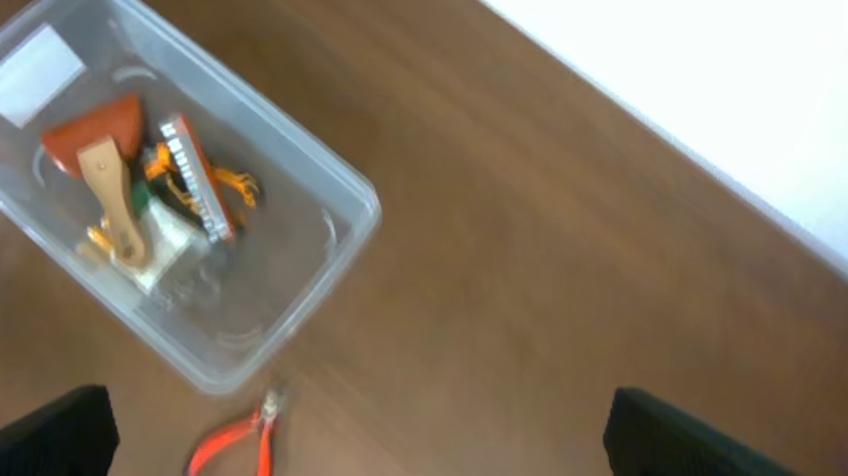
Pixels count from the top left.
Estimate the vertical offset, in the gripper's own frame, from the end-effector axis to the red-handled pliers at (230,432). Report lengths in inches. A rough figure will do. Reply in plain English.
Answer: The up/down move of the end effector in its own frame that lines it up with the red-handled pliers at (230,432) is 11 inches down.
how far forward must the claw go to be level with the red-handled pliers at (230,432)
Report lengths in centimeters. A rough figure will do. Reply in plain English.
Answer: Ignoring sideways offset, the red-handled pliers at (230,432) is ahead of the fingertips along the gripper's pointing direction by 24 centimeters.
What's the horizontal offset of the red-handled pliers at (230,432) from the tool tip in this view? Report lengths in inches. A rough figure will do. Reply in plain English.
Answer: The horizontal offset in the image from the tool tip to the red-handled pliers at (230,432) is 4 inches left.
